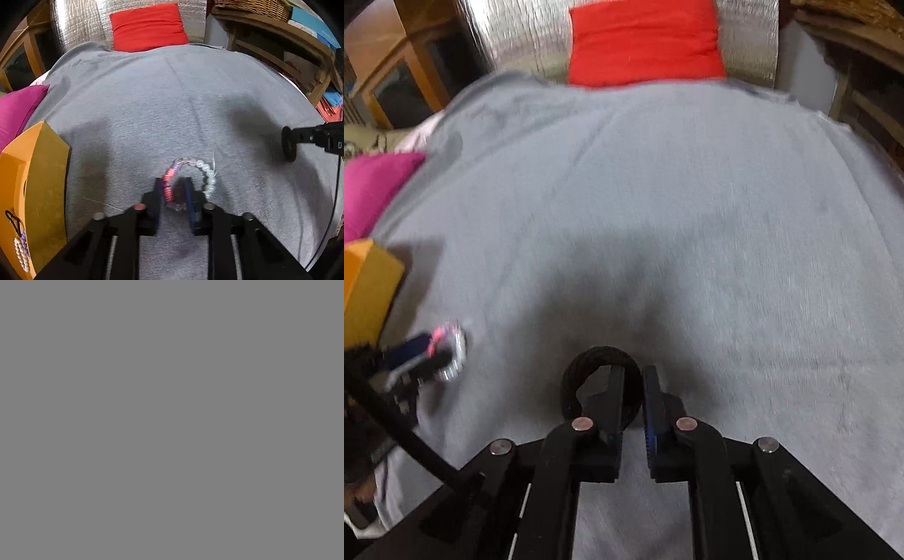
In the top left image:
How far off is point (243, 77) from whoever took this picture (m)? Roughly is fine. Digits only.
0.26
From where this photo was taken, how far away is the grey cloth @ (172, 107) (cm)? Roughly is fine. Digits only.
19
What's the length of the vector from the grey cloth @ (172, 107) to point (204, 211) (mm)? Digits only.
151
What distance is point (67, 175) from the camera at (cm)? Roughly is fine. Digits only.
14
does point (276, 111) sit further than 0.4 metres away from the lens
No.
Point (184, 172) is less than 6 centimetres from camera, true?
No.
